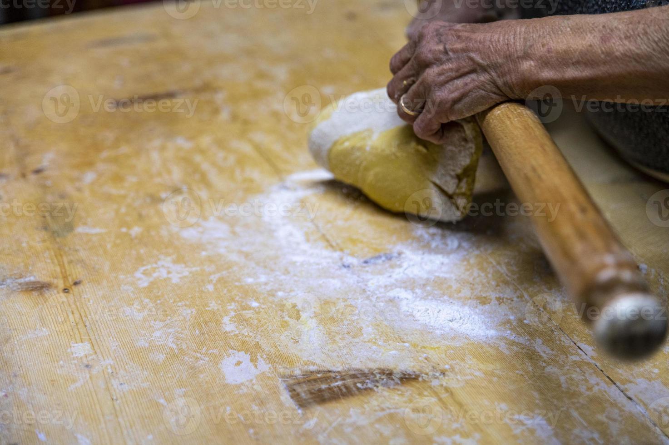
- depth to the yellow dough at pixel column 397, row 156: 97 centimetres.
- breadth of the wooden rolling pin at pixel column 577, row 235: 5 centimetres.
- the wooden rolling pin at pixel column 577, row 235 distance from lens: 67 centimetres.
- the yellow dough at pixel column 397, row 156 overall length: 19 centimetres.
- estimated 3D distance, the wooden rolling pin at pixel column 577, row 235 to the yellow dough at pixel column 397, row 156: 33 centimetres.
